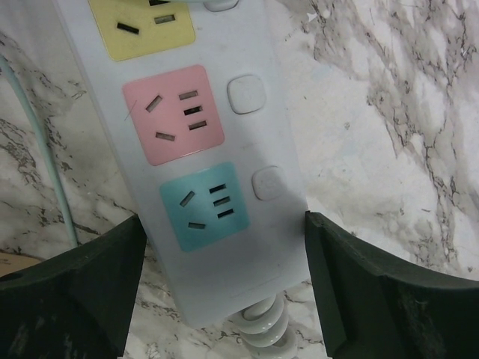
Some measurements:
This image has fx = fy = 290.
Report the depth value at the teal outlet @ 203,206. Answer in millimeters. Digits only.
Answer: 131
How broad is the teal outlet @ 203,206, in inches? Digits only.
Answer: 1.3
